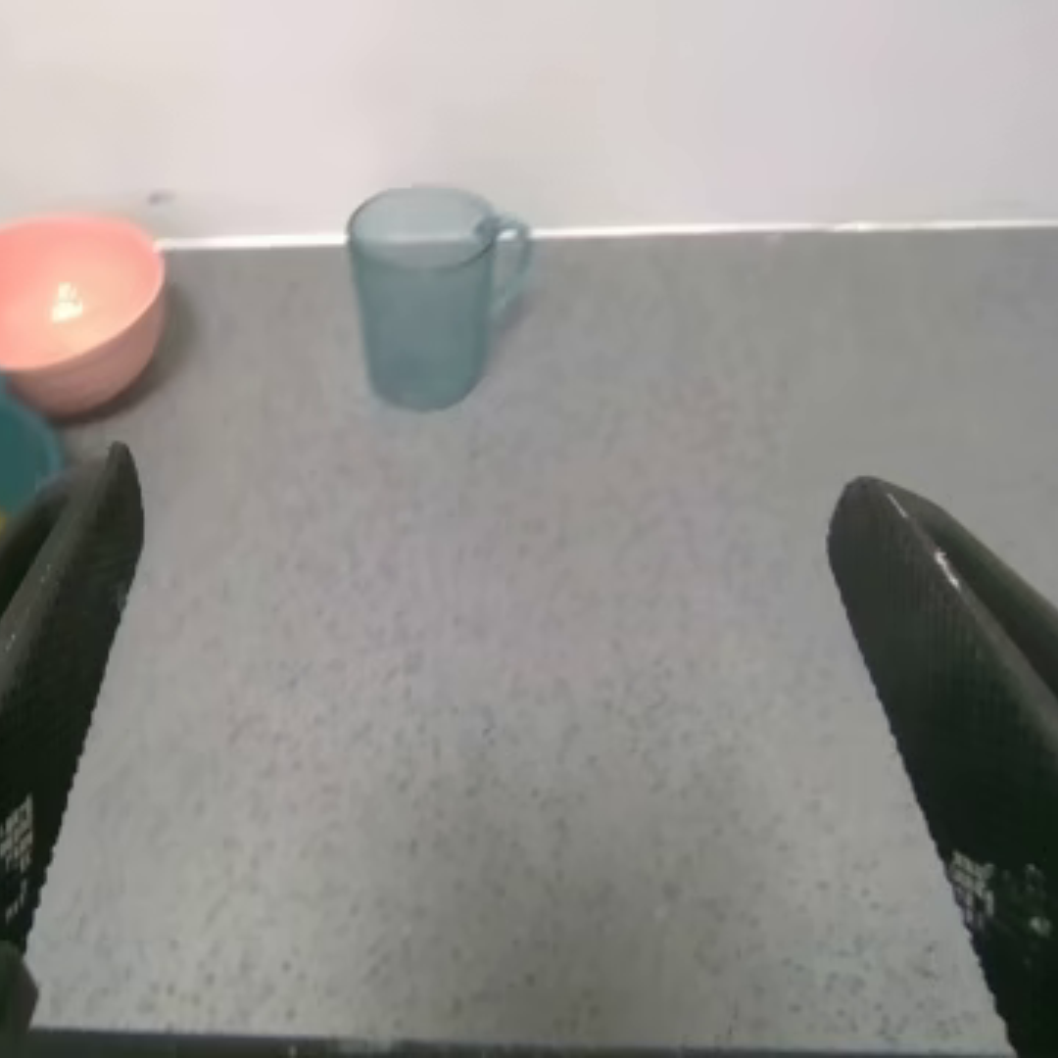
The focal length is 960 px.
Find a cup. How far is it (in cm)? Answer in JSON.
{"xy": [427, 233], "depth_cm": 57.4}
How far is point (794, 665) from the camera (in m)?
0.473
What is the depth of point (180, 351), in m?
0.639
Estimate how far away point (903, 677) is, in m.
0.106
